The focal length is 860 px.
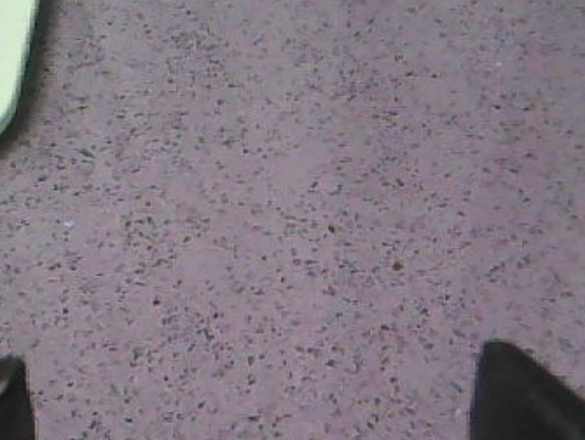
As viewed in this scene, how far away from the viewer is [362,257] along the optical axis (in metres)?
0.297

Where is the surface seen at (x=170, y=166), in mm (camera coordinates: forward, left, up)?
(321, 46, 20)

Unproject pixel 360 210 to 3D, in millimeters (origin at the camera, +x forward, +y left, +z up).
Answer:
(309, -24, 4)

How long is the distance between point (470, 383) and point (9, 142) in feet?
0.628

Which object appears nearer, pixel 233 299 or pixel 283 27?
pixel 233 299

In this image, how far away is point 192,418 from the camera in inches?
10.30

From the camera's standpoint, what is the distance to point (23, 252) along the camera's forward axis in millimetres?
297

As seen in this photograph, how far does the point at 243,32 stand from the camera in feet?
1.201

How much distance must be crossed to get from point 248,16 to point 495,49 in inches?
4.14

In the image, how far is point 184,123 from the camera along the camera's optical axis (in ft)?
1.097

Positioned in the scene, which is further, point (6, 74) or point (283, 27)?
point (283, 27)

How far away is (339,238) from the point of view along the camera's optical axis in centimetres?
30.1

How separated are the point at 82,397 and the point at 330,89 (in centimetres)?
15.5

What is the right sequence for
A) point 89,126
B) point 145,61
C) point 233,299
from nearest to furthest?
point 233,299 < point 89,126 < point 145,61

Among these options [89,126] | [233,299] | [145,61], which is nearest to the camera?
[233,299]

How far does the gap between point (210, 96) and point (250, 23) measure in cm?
4.7

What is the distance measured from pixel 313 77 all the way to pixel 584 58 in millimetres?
110

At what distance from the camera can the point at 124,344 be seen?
0.905 ft

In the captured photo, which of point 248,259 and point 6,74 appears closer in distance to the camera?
point 248,259

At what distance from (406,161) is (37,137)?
142 millimetres

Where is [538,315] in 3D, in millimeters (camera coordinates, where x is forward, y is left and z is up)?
(283, -79, -30)

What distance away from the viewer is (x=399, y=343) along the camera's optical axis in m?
0.277

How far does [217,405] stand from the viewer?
26.4 cm
